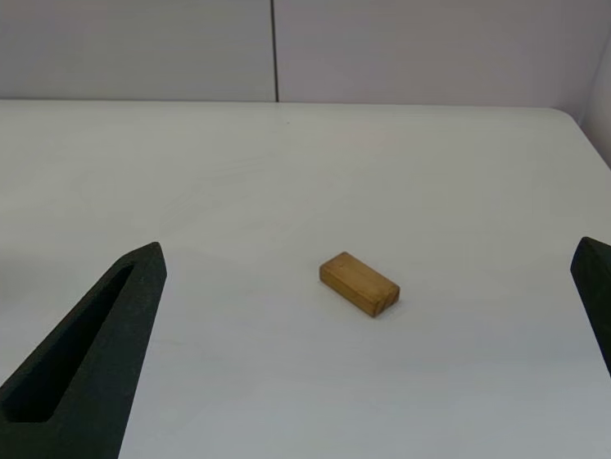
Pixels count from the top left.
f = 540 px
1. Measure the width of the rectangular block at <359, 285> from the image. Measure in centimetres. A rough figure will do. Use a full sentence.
The rectangular block at <359, 285> is approximately 3cm in width.
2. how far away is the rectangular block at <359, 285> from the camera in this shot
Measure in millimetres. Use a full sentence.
From where the picture was taken, the rectangular block at <359, 285> is about 396mm away.
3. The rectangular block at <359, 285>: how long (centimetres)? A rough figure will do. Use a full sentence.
The object referred to as the rectangular block at <359, 285> is roughly 6cm long.
